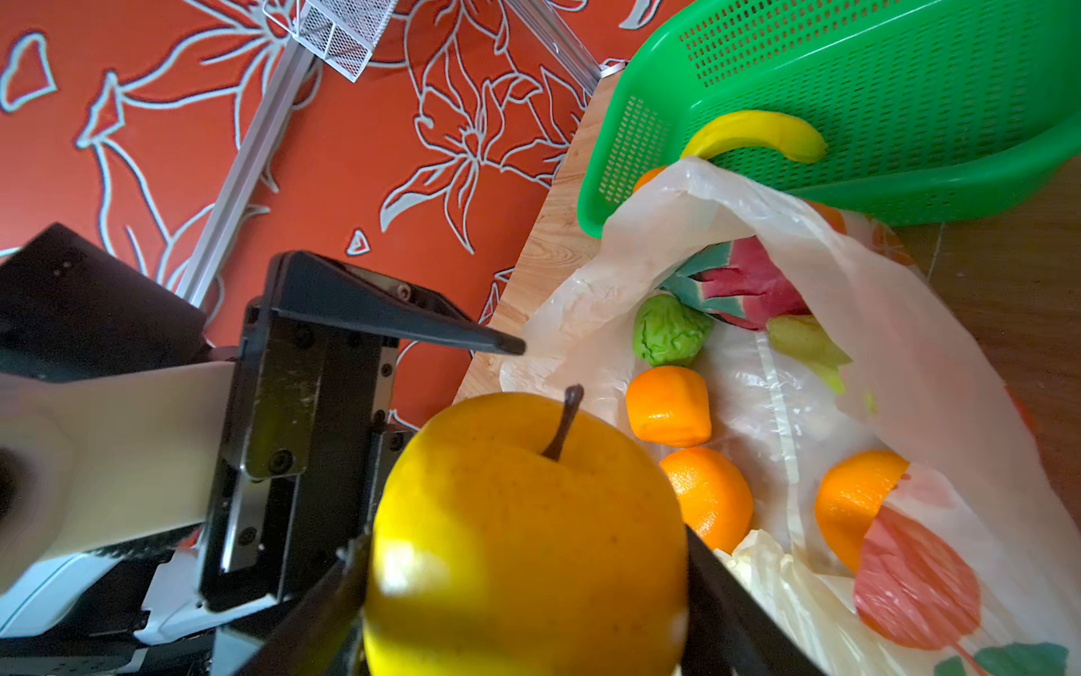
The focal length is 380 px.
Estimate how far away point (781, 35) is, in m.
0.389
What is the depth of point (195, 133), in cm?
49.4
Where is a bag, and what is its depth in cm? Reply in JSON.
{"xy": [970, 601], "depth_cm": 14.2}
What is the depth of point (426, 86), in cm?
62.2
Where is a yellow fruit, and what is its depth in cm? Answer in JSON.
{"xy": [531, 552], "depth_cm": 6.5}
